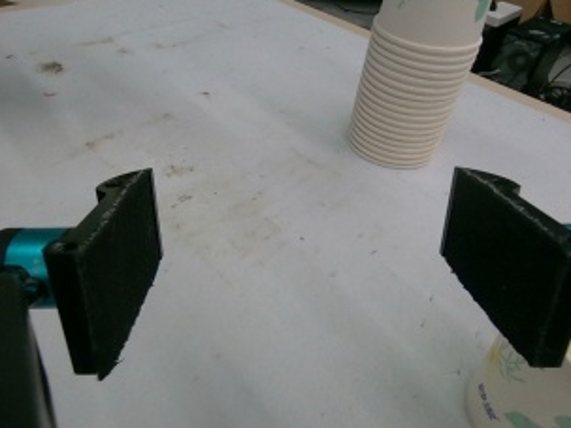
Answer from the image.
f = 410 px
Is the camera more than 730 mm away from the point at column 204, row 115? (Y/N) N
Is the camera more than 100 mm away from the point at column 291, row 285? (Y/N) Y
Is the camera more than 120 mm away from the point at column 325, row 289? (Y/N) Y
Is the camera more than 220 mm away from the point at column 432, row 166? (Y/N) Y
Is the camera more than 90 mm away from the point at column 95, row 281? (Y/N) N
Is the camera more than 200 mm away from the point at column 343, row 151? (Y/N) Y
